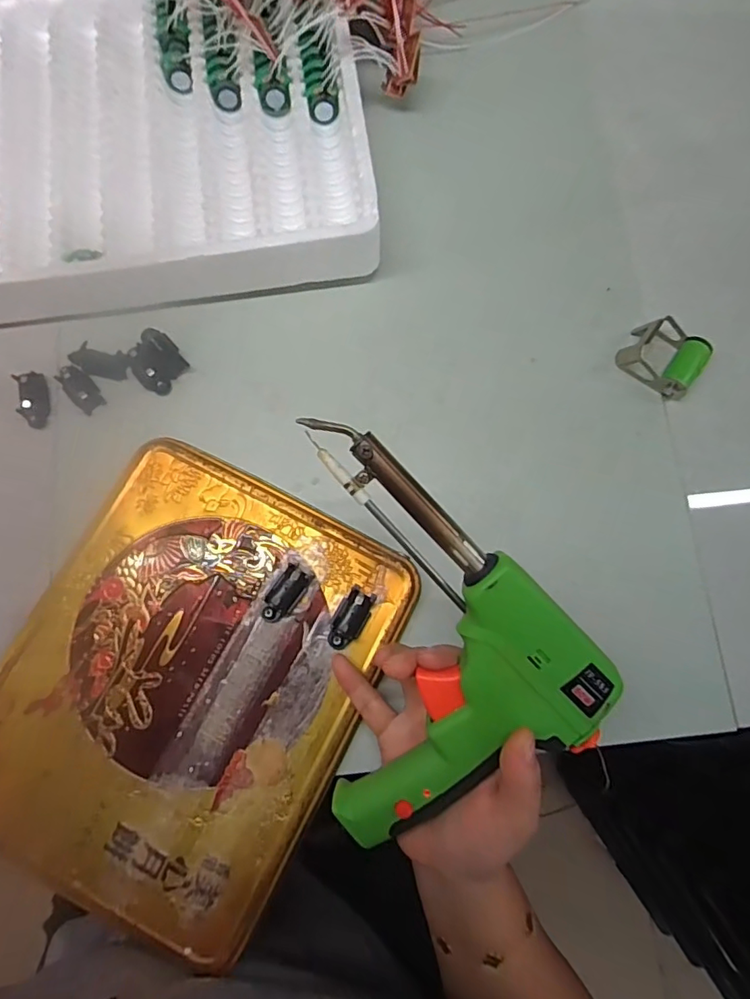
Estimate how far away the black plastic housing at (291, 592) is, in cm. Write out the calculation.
Endpoints: (304, 569), (265, 621)
Physical size ≈ 3.7 cm
Size in the image = √((304 - 265)² + (621 - 569)²) = 65 px
Focal length ≈ 530 px
Depth = focal length × physical size / size in the image = 530 × 3.7 / 65 = 30.2 cm
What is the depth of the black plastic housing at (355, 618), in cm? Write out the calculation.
Endpoints: (364, 592), (333, 650)
Physical size ≈ 3.8 cm
Size in the image = √((364 - 333)² + (650 - 592)²) = 66 px
Depth = focal length × physical size / size in the image = 530 × 3.8 / 66 = 30.5 cm
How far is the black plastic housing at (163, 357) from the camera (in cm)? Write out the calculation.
Endpoints: (142, 333), (187, 371)
Physical size ≈ 3.9 cm
Size in the image = √((187 - 142)² + (371 - 333)²) = 59 px
Depth = focal length × physical size / size in the image = 530 × 3.9 / 59 = 35.0 cm
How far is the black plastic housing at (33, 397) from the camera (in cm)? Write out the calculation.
Endpoints: (28, 372), (37, 430)
Physical size ≈ 3.8 cm
Size in the image = √((37 - 28)² + (430 - 372)²) = 59 px
Depth = focal length × physical size / size in the image = 530 × 3.8 / 59 = 34.1 cm
